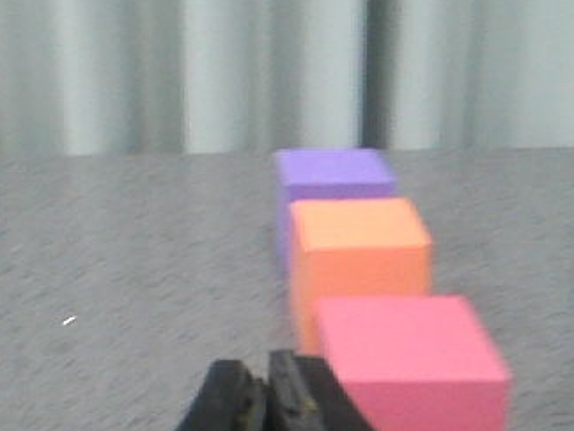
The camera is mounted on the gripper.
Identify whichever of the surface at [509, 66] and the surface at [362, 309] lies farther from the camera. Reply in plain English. That's the surface at [509, 66].
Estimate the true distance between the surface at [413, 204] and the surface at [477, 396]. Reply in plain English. Around 32 centimeters, point to point.
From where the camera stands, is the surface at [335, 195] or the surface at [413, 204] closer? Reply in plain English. The surface at [335, 195] is closer.
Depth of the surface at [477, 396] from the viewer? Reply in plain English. I'd say 30 centimeters.
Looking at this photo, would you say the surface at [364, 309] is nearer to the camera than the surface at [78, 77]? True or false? True
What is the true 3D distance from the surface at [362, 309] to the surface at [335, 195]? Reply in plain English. Around 15 centimeters.
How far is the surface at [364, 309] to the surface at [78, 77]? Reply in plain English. Around 41 centimeters, point to point.
